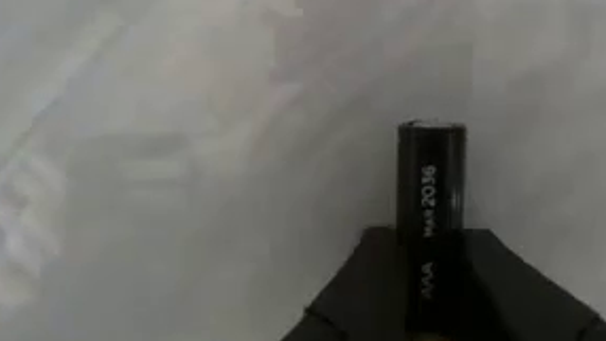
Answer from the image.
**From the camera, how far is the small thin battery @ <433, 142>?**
9.2 centimeters.

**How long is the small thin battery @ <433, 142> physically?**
2.9 centimeters.

